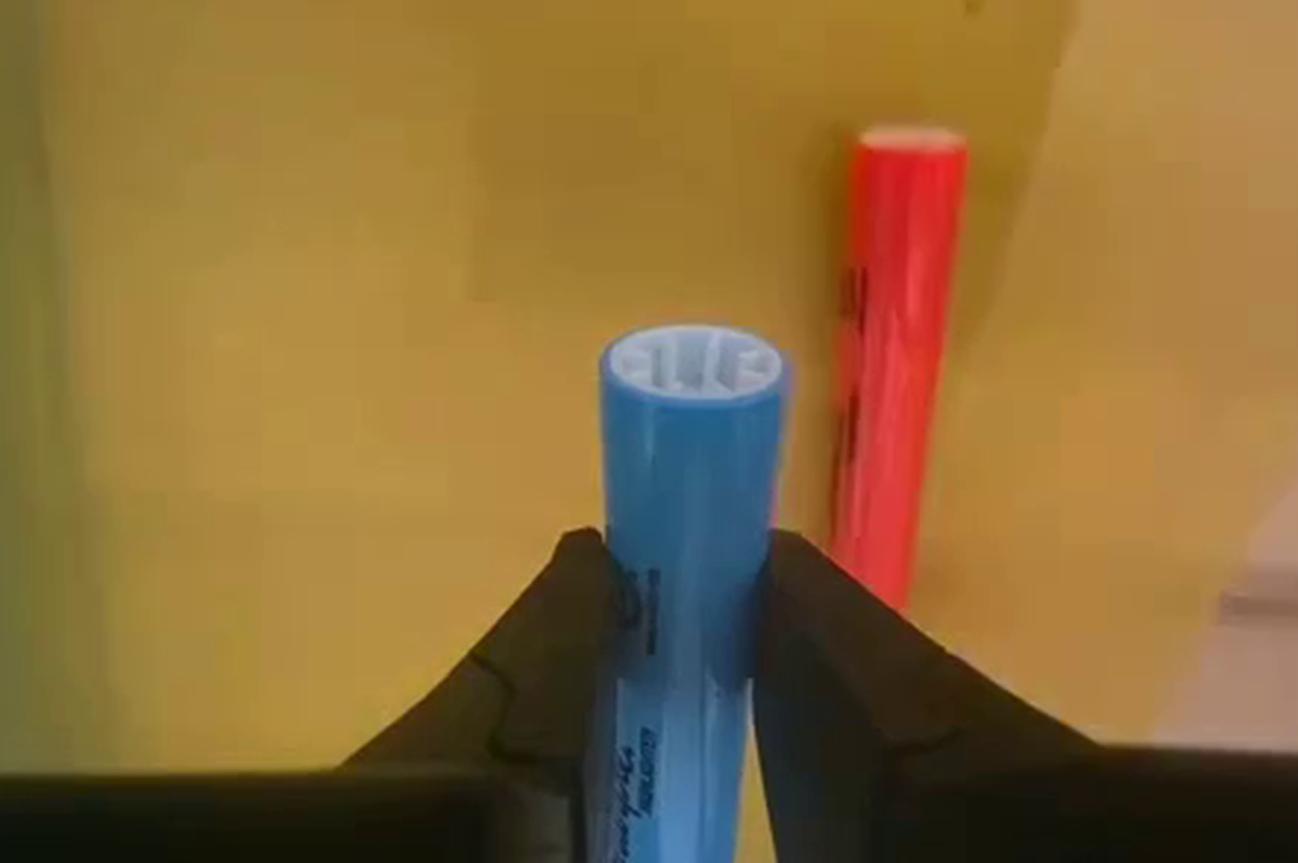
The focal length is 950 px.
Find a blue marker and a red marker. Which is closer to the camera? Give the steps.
Blue marker: pixel (697, 380), depth ≈ 9.2 cm
Red marker: pixel (914, 157), depth ≈ 14.7 cm
Compare the depths: 9.2 < 14.7
Closer: blue marker
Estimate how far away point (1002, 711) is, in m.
0.07
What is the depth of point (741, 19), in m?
0.15
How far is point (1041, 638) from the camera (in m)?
0.21
